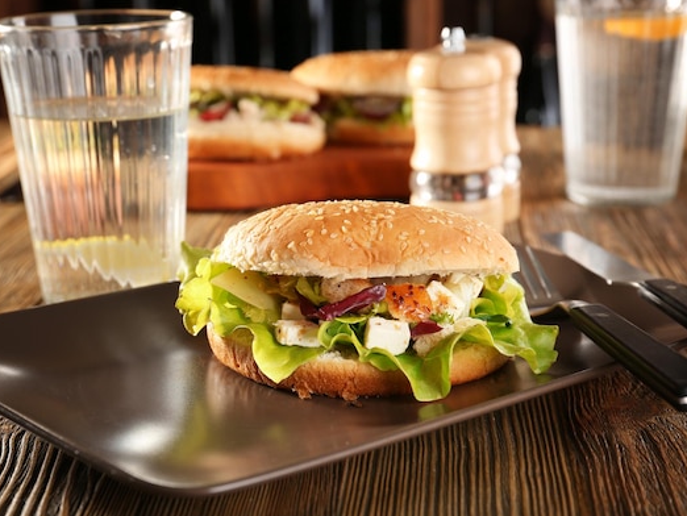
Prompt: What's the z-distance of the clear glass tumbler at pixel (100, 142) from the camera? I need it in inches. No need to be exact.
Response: It's 29 inches away.

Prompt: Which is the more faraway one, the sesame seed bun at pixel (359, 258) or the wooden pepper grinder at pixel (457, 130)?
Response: The wooden pepper grinder is the more distant one.

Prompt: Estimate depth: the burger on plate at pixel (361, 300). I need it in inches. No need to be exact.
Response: It's roughly 24 inches from the lens.

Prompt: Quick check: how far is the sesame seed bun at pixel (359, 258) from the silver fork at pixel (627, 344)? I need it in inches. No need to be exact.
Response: Around 4 inches, point to point.

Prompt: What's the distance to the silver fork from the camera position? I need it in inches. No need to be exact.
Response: It's roughly 23 inches from the lens.

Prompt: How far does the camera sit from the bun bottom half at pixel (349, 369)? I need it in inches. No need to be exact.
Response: It's 23 inches away.

